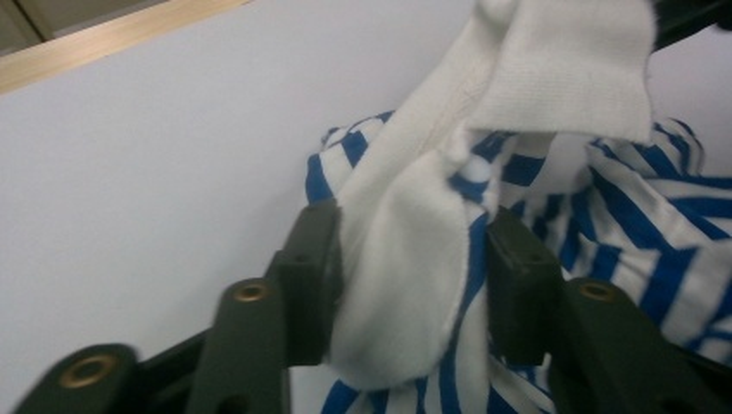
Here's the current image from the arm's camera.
the spot at 542,321 distance from lens (metres): 0.071
the spot at 140,345 vs the spot at 656,388 depth delta (metres): 0.103
the spot at 394,97 observed depth (metres): 0.249
camera-to-spot at 49,178 distance (metres): 0.203
